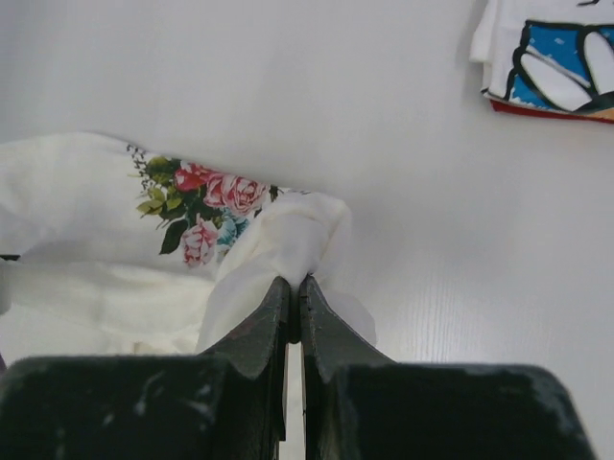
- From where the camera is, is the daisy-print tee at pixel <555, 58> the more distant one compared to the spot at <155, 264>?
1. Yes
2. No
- 2
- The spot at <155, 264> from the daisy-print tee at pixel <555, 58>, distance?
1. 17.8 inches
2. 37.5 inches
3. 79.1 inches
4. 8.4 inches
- 1
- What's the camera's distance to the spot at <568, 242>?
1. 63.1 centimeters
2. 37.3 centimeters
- 2
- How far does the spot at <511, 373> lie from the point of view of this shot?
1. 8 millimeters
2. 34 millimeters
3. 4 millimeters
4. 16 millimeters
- 2
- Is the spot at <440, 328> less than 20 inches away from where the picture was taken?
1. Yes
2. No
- 1
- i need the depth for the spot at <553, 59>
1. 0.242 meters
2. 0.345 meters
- 2
